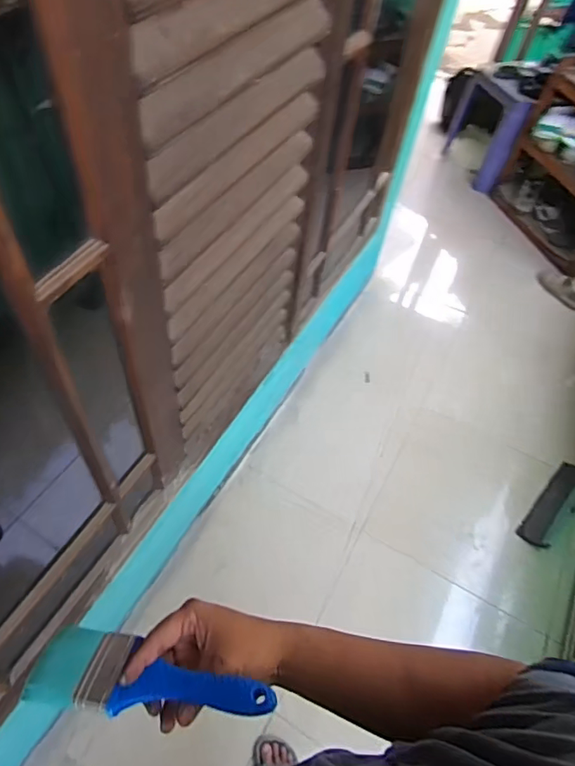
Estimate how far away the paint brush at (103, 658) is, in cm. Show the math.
Edge pixels: (37, 661), (276, 704)
Real size across the view ≈ 19.7 cm
Size in the image = √((276 - 37)² + (704 - 661)²) = 243 px
Focal length ≈ 500 px
Distance = focal length · real size / size in the image = 500 · 19.7 / 243 = 40.5 cm
